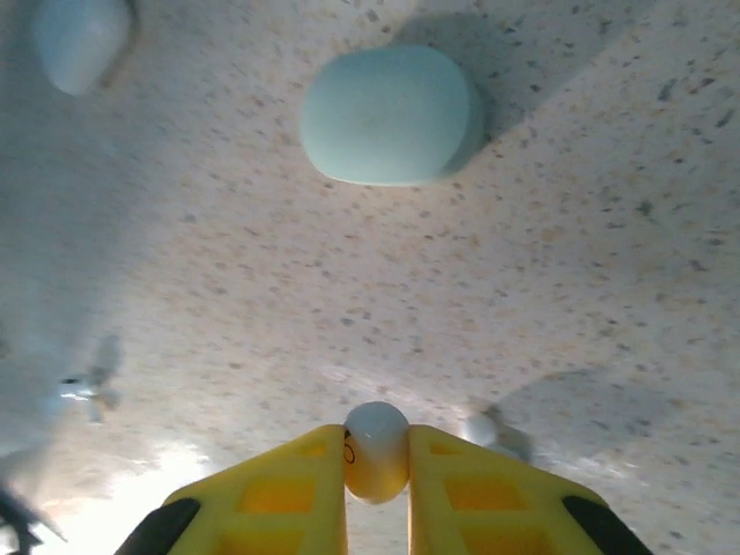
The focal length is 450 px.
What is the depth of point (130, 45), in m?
0.222
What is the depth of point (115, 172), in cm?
24.2
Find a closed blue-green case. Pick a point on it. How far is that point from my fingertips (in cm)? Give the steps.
Where the fingertips would meet: pixel (378, 450), depth ≈ 9.3 cm
Closed blue-green case: pixel (391, 116), depth ≈ 13.4 cm
Ahead = object depth - fingertip depth = 13.4 - 9.3 = 4.1 cm
Right of the fingertips ≈ 0.4 cm
Down from the fingertips ≈ -8.4 cm
Total distance = √(ahead² + right² + down²) = √(4.1² + 0.4² + (-8.4)²) = 9.4 cm
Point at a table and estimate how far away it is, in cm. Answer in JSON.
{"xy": [578, 289], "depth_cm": 14.0}
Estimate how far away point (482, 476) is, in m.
0.070
